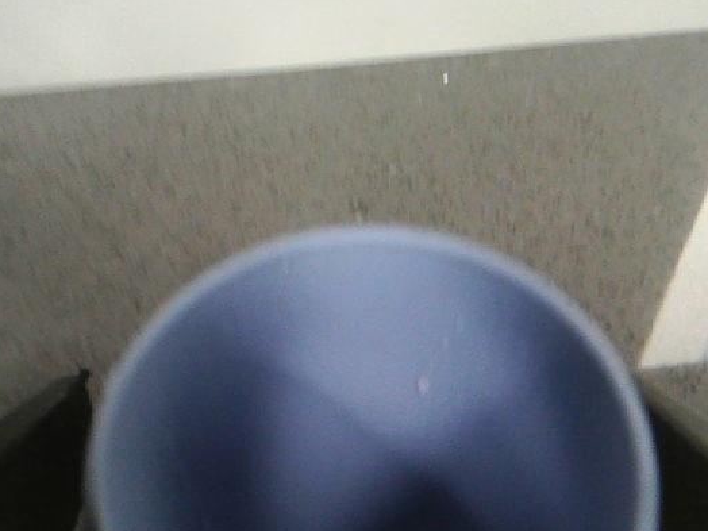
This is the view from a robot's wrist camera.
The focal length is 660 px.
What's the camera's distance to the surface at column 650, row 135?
35.3 centimeters from the camera.
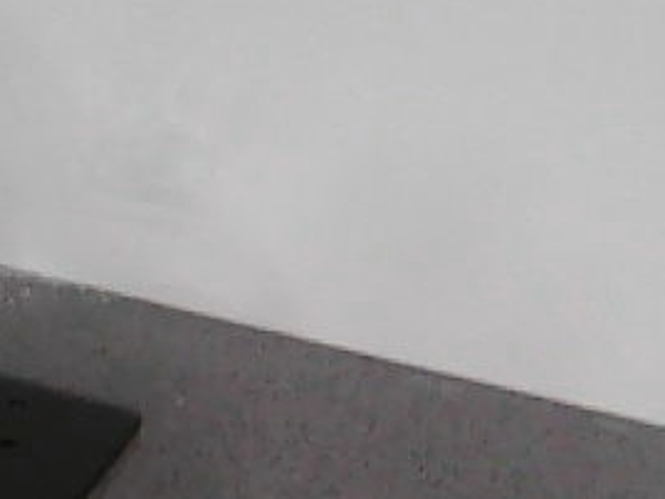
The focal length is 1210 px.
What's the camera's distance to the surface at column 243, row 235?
60.3 centimeters from the camera.
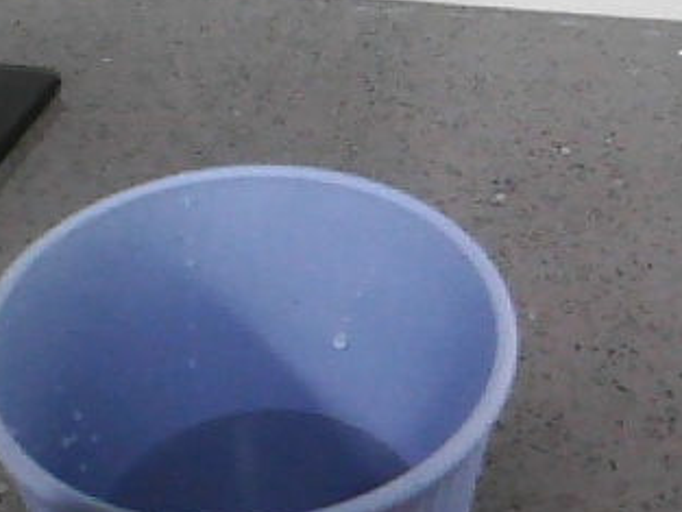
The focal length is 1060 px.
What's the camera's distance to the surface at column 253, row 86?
42.7 centimeters from the camera.
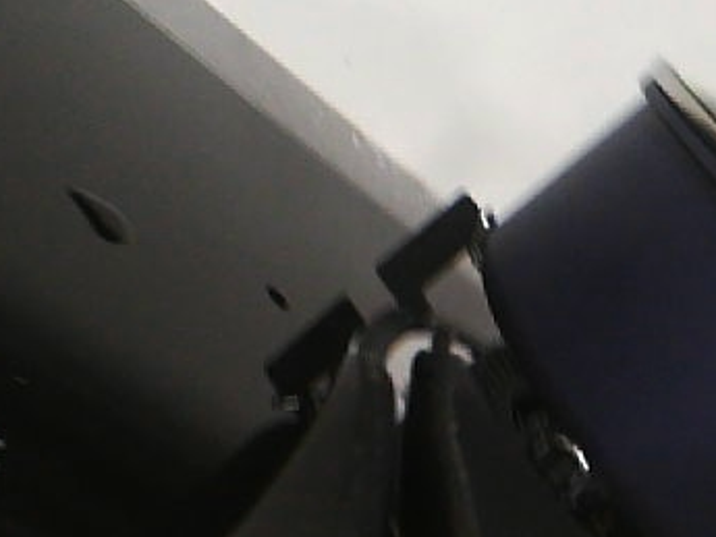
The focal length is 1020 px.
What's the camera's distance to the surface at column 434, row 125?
58.0 centimeters from the camera.
